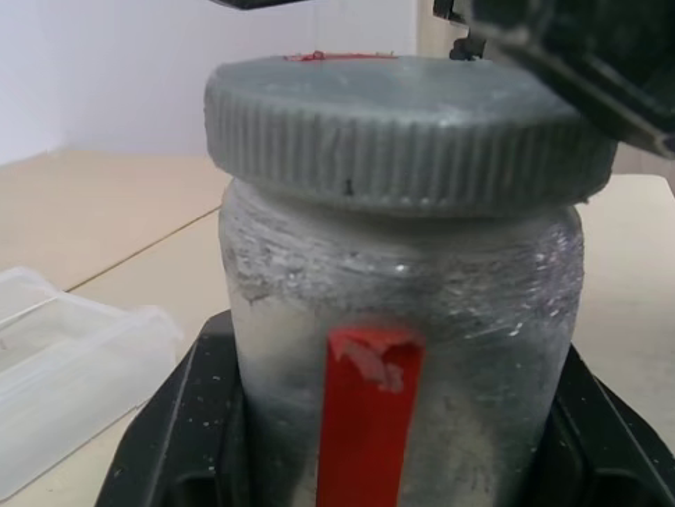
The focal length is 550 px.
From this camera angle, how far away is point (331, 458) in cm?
6.0

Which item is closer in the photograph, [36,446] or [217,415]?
[217,415]

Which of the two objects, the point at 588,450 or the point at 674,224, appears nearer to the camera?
the point at 588,450

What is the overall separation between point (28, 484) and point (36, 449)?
0.042 feet

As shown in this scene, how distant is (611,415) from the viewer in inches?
2.61

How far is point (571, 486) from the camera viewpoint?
61 millimetres

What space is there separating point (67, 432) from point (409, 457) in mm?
194

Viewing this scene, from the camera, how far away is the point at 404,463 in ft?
0.199

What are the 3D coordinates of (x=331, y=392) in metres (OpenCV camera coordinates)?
(-0.001, 0.015, 0.057)

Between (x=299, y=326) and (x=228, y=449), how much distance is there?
0.016 metres

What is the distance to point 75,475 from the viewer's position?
0.647 ft

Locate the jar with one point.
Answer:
(400, 369)

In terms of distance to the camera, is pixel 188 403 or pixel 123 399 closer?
pixel 188 403

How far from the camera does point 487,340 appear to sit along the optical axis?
0.057 metres

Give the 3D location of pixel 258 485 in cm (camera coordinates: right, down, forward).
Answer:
(-1.0, 3.1, 7.0)

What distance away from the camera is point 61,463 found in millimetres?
203

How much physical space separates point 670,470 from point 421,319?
3.4 cm

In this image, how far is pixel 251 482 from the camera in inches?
2.76
